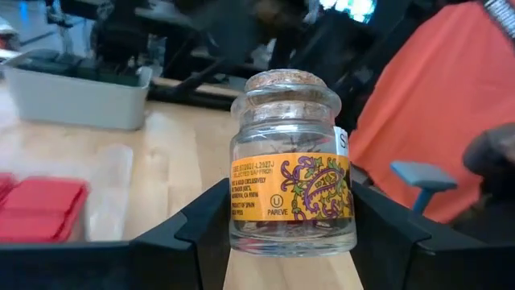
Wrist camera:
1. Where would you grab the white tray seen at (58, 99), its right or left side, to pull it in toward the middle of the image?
right
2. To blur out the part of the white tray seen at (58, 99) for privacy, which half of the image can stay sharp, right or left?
right
